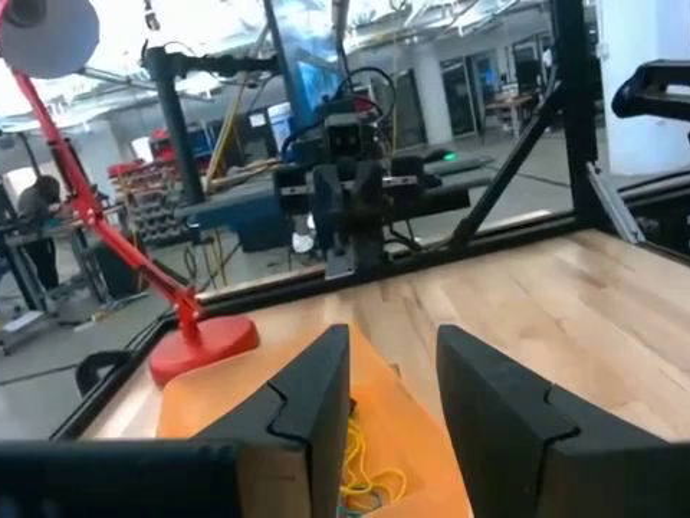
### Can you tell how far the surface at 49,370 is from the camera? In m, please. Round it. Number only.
2.4

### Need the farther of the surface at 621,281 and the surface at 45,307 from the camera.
surface at 45,307

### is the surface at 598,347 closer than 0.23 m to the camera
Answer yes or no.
No

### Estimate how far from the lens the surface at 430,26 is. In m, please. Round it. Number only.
3.4

